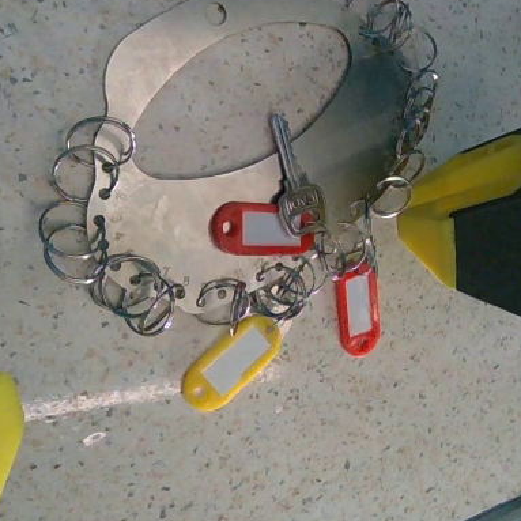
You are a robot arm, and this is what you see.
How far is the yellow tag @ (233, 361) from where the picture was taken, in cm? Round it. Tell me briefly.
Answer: The estimated depth of the yellow tag @ (233, 361) from the camera is 23 centimetres.
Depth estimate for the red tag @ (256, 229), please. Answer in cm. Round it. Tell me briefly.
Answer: The z-distance from the camera to the red tag @ (256, 229) is 22 centimetres.
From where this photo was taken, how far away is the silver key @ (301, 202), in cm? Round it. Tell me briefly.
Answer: The distance between the lens and the silver key @ (301, 202) is 23 centimetres.
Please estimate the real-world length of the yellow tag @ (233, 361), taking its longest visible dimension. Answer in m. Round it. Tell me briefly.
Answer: Physically, the yellow tag @ (233, 361) is about 0.05 metres in length.
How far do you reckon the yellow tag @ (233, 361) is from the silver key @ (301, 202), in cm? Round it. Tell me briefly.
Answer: Measured point to point, the yellow tag @ (233, 361) and the silver key @ (301, 202) are 7 centimetres apart.
